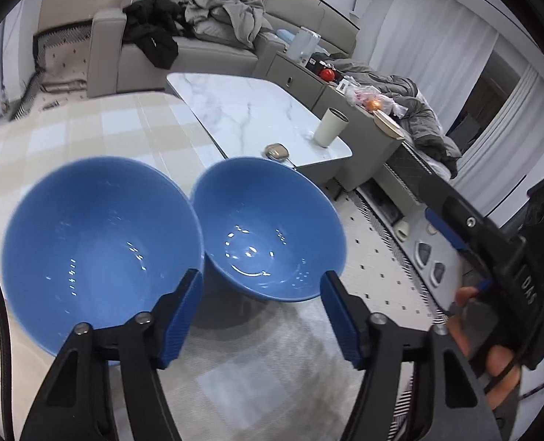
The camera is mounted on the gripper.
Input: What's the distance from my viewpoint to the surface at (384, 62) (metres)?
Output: Roughly 2.570 m
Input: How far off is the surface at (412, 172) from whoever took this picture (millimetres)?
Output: Roughly 1431 mm
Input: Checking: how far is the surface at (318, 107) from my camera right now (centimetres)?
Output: Roughly 127.9 cm
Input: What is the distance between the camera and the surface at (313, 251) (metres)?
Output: Roughly 0.286 m
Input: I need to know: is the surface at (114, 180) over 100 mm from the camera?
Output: Yes
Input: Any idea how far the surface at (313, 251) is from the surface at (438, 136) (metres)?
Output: Roughly 1.727 m
